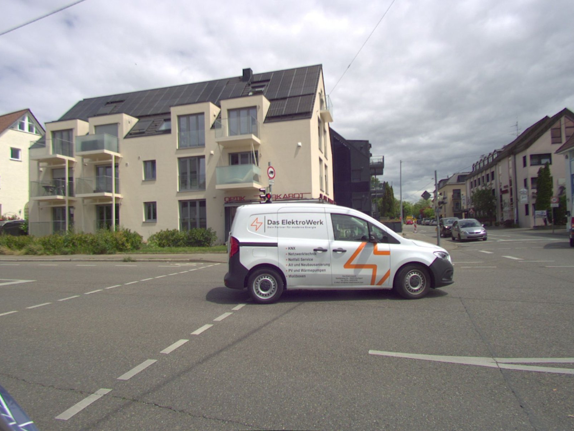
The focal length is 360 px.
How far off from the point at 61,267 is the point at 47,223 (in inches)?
567

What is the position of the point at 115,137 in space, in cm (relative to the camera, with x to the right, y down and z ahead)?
(-1204, -535, 2484)

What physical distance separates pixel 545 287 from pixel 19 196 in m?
44.6

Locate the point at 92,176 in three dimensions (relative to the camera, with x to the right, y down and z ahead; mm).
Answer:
(-13742, -2683, 25043)

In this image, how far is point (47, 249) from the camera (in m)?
20.3

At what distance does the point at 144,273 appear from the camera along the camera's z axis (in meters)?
11.7

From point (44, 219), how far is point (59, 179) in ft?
10.1

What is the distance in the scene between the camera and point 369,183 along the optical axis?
124 ft

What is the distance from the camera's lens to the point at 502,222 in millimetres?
51460

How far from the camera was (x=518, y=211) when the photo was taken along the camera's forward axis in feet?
160

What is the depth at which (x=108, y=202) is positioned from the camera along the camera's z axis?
971 inches

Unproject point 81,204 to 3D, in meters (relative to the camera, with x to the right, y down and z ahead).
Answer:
(-14.05, -0.74, 24.23)

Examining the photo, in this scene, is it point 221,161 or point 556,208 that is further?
point 556,208

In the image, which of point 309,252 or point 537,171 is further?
point 537,171

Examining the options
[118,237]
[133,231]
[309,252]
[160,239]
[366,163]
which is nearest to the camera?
[309,252]

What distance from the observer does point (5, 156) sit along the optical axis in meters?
35.8

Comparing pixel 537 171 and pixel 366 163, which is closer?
pixel 366 163

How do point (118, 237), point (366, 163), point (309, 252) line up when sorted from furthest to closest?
1. point (366, 163)
2. point (118, 237)
3. point (309, 252)

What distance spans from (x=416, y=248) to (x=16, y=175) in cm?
4301

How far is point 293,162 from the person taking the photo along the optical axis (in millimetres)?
21499

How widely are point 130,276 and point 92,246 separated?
423 inches

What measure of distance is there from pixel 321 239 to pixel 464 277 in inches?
159

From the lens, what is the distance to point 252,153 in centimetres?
2123
